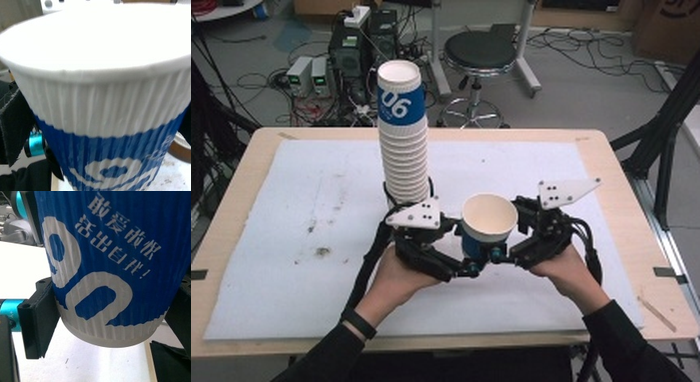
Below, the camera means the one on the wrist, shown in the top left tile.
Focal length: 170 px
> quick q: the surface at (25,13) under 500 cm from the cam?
Yes
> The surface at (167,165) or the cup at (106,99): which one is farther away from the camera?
The surface at (167,165)
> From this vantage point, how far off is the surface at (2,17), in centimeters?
224.2 cm
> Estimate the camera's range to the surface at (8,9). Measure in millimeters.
2205 mm
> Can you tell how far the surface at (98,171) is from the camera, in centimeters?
7.3 cm
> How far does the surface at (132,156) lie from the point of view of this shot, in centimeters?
6.9 cm
